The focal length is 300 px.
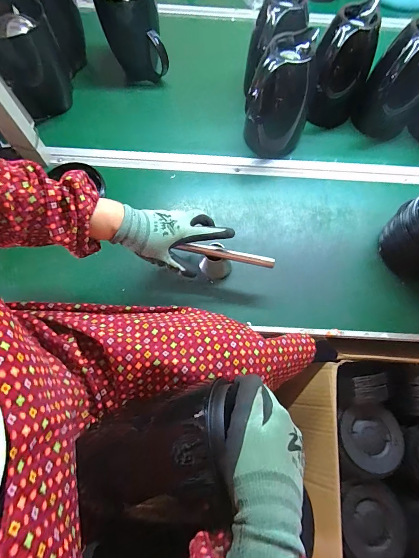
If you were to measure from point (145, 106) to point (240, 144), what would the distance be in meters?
0.252

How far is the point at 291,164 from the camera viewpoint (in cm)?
63.0

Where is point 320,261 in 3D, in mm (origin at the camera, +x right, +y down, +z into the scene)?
(216, -37, 568)

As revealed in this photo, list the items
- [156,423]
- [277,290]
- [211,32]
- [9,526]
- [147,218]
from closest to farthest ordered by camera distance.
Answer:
[9,526] < [156,423] < [147,218] < [277,290] < [211,32]

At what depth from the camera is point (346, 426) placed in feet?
1.780

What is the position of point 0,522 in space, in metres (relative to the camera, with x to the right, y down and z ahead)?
(-0.132, 0.154, 0.207)

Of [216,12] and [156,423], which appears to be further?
[216,12]

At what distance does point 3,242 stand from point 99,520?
0.345 m

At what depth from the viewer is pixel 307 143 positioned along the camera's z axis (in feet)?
2.212

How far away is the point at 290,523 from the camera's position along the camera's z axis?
8.98 inches

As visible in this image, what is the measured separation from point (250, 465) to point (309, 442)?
348 millimetres

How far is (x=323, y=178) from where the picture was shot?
628mm

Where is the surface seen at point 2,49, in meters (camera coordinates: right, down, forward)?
(-0.377, -0.424, 0.540)

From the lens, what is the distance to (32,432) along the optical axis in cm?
24.6

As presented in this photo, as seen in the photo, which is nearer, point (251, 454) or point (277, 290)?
point (251, 454)

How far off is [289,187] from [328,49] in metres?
0.255

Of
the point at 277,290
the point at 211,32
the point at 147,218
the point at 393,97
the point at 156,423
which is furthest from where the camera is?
the point at 211,32

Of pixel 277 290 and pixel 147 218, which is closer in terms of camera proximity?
pixel 147 218

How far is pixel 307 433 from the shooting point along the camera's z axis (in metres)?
0.544

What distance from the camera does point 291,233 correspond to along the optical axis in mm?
588

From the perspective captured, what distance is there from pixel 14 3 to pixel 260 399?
2.584 feet

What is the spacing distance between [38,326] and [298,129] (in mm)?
614

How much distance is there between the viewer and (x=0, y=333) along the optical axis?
10.17 inches
